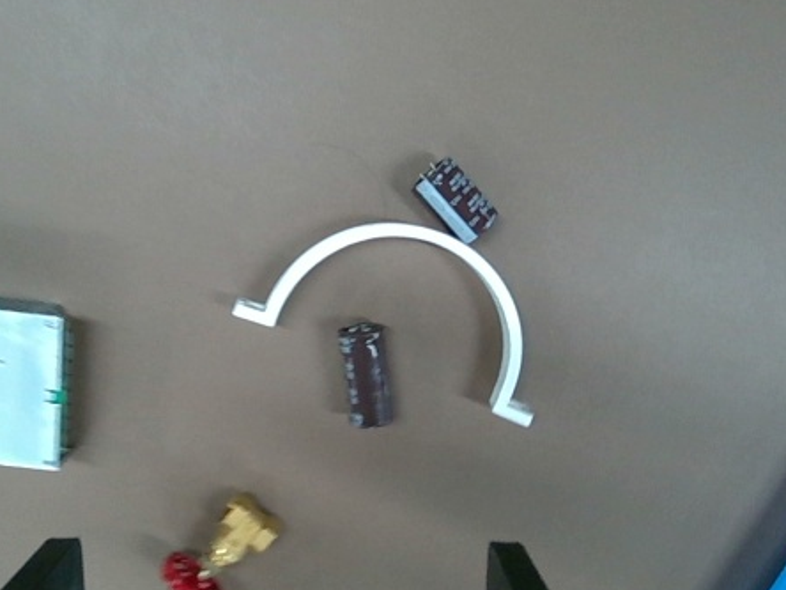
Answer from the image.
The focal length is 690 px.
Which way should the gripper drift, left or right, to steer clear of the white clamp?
right

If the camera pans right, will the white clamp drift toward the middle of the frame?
no

